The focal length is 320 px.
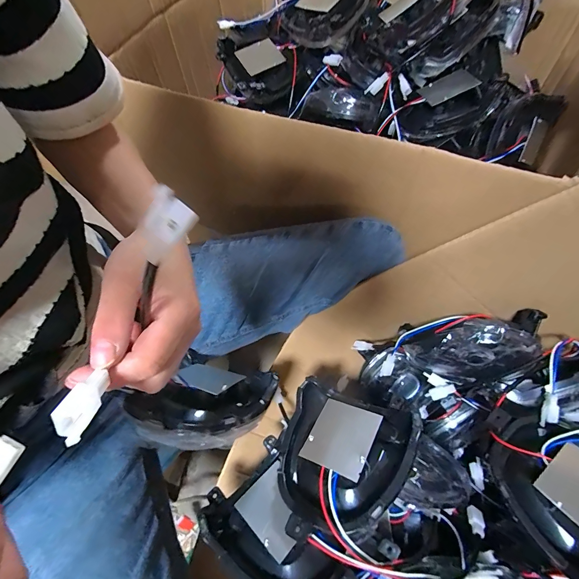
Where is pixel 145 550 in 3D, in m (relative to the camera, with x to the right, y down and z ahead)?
(-0.128, 0.233, 0.289)

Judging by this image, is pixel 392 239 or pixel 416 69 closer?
pixel 392 239

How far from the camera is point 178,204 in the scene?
4.35 inches

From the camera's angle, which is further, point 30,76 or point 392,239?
point 392,239

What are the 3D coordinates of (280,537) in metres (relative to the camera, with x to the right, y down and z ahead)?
(-0.008, 0.235, 0.307)

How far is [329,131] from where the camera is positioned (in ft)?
1.166

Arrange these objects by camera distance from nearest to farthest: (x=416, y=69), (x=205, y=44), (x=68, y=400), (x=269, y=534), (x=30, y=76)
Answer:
(x=68, y=400) → (x=30, y=76) → (x=269, y=534) → (x=416, y=69) → (x=205, y=44)

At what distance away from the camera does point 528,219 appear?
0.877ft

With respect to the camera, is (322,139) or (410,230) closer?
(322,139)

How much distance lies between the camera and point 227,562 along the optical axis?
0.997 ft

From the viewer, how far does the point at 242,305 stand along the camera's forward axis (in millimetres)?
394

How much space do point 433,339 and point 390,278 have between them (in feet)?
0.293

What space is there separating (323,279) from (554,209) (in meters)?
0.225

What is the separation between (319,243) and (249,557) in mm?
335

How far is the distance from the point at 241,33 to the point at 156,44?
0.555 feet

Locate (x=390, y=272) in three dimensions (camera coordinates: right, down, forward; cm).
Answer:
(11.5, -2.0, 36.8)

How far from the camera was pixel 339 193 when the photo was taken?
1.348 ft

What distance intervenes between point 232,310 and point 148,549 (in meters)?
0.241

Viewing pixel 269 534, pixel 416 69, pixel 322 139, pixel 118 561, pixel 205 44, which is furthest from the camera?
pixel 205 44

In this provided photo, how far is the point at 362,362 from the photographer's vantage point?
48.8 cm

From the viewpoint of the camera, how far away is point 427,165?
343 millimetres

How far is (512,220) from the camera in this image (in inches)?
10.70

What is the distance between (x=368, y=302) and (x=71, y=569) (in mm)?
380
